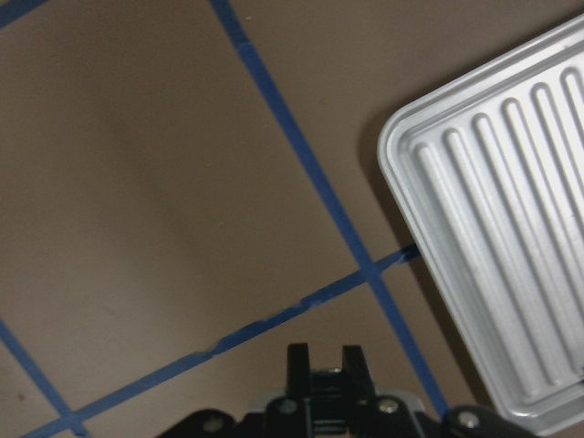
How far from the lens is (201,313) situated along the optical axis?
304 mm

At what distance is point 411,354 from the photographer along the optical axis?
1.043ft

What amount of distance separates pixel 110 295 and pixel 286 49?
204 millimetres

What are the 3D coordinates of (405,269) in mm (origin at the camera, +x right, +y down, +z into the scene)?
(79, 36, 302)

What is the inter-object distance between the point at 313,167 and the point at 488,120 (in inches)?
4.65

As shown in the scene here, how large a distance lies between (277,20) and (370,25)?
5.7 centimetres

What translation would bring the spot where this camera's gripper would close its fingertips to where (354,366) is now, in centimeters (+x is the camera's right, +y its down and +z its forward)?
(0.8, -0.9, -2.1)

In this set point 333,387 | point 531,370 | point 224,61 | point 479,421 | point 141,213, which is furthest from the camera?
point 531,370

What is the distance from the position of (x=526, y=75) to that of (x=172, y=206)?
246 millimetres

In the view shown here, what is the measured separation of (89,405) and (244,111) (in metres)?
0.25

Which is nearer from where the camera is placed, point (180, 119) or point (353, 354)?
point (353, 354)

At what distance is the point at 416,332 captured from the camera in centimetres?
31.4

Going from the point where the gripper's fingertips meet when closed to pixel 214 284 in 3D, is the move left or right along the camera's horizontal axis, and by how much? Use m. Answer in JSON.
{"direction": "left", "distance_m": 0.067}

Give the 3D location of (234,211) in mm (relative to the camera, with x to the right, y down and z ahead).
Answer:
(-40, -5, 287)

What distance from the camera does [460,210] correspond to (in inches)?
11.42

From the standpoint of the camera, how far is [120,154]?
276mm

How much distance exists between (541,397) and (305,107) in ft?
0.93

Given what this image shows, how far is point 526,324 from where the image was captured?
314mm

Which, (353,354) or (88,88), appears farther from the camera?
(88,88)

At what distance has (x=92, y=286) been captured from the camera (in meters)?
0.30

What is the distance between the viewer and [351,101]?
0.27m

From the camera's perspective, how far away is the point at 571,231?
29.8 cm

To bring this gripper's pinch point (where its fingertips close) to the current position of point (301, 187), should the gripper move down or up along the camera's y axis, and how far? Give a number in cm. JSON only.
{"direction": "up", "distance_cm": 7.9}

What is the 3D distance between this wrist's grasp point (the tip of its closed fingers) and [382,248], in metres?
0.15

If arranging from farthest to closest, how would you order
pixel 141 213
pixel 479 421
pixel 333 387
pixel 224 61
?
pixel 141 213
pixel 224 61
pixel 333 387
pixel 479 421

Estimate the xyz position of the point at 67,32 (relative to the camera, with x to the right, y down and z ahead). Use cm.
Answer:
(-13.8, -11.4, 25.8)
